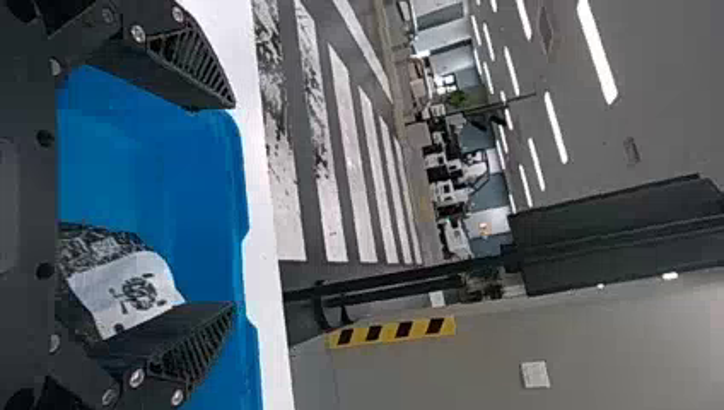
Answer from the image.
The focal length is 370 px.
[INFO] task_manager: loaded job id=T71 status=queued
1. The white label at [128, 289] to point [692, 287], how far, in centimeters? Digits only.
247
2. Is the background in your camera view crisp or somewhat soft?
The background is somewhat soft, with little fine detail visible in the distance.
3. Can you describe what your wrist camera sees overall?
The view is turned sideways, with black gripper fingers on the left over a blue container that has a dark and white crumpled item in it. Beyond a white edge is a large indoor space with a striped floor, rows of ceiling lights and what look like desks and chairs in the distance. A yellow and black striped marking sits near the base of a pale wall.
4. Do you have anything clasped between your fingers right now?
No, my fingers are spread apart with nothing clasped between them, though the lower one is close to or touching a crumpled item.
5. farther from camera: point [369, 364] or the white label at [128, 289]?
point [369, 364]
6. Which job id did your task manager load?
The task manager loaded job T71.
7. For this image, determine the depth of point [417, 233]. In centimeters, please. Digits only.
665
